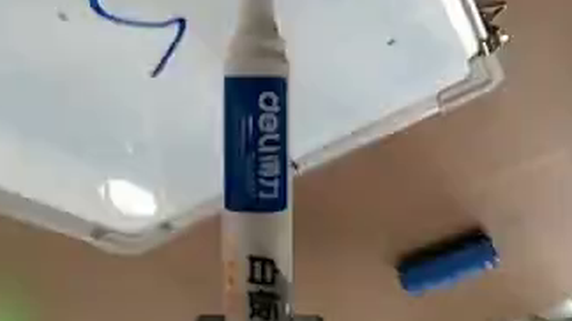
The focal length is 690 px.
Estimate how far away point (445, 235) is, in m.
0.708
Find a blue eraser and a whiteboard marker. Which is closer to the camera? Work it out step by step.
Blue eraser: at (445, 261), depth ≈ 74.2 cm
Whiteboard marker: at (256, 177), depth ≈ 13.6 cm
Compare the depths: 13.6 < 74.2
Closer to the camera: whiteboard marker
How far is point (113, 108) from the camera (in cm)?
35.8
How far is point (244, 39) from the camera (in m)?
0.139
